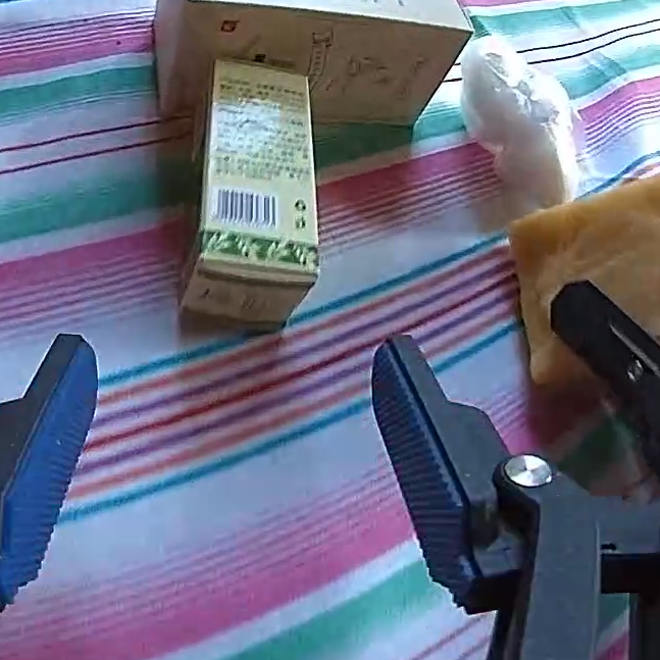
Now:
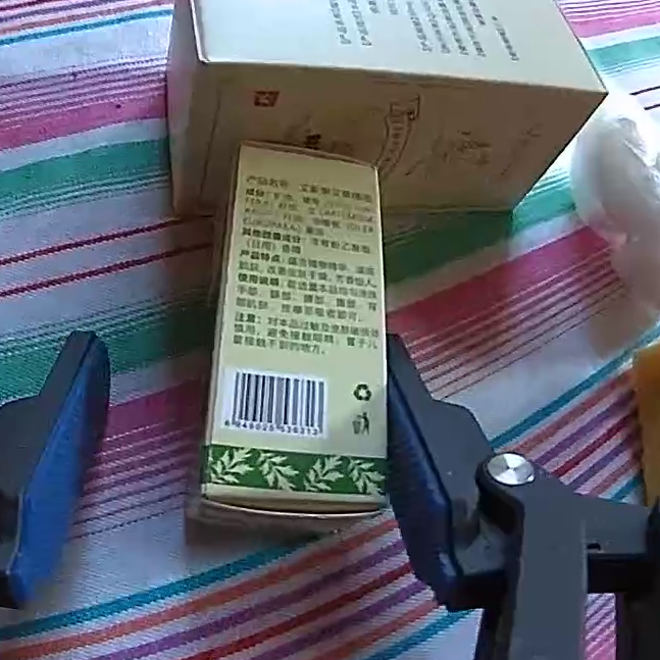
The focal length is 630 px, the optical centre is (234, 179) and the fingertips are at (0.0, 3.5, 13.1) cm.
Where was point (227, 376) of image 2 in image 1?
[212, 192]
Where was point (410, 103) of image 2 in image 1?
[326, 33]
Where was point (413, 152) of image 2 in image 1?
[331, 70]
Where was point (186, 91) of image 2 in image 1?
[173, 23]
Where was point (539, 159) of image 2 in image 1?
[427, 83]
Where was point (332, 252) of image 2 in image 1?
[277, 124]
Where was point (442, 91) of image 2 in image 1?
[348, 25]
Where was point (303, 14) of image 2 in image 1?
out of view
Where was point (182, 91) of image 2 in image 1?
[168, 26]
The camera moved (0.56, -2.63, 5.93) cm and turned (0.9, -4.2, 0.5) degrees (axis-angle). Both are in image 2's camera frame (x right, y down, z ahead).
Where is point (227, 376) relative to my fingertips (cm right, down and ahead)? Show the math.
Same point in image 1: (212, 192)
Lens distortion: small
Corrected for the turn = (212, 192) rotated by (-0.9, 4.2, -0.5) degrees = (258, 202)
Disparity in y = 202 − 376 = -174 px
Pixels from centre = 202 − 179 = 23 px
Depth = (focal length × move down − pixels from centre × move ahead) ÷ disparity = (630 × (-2.63) − 23 × 5.93) ÷ (-174) = (-1656.9 − 136.39) ÷ (-174) = -1793.29 ÷ (-174) = 10.3 cm
Right of the camera = (x − centre x) × depth ÷ focal length = (227 − 234) × 10.3 ÷ 630 = -0.1 cm
Down from the camera = (y − centre y) × depth ÷ focal length = (376 − 179) × 10.3 ÷ 630 = 3.2 cm
Offset = (right, down, depth) − fingertips = (-0.1, 3.2, 10.3) − (0.0, 3.5, 13.1) = (-0.1, -0.3, -2.8) cm
Between the fingers? maybe
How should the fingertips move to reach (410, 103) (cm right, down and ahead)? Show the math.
Same point in image 1: (326, 33)
Lens distortion: small
Corrected for the turn = (326, 33) rotated by (-0.9, 4.2, -0.5) degrees = (372, 40)
Disparity in y = 40 − 103 = -63 px
Pixels from centre = 40 − 179 = -139 px
Depth = (focal length × move down − pixels from centre × move ahead) ÷ disparity = (630 × (-2.63) − (-139) × 5.93) ÷ (-63) = (-1656.9 − (-824.27)) ÷ (-63) = -832.63 ÷ (-63) = 13.2 cm
Right of the camera ≈ 3.9 cm
Down from the camera ≈ -1.7 cm
Offset = (right, down, depth) − fingertips = (3.9, -1.7, 13.2) − (0.0, 3.5, 13.1) = (3.9, -5.2, 0.1) cm
Between the fingers? no
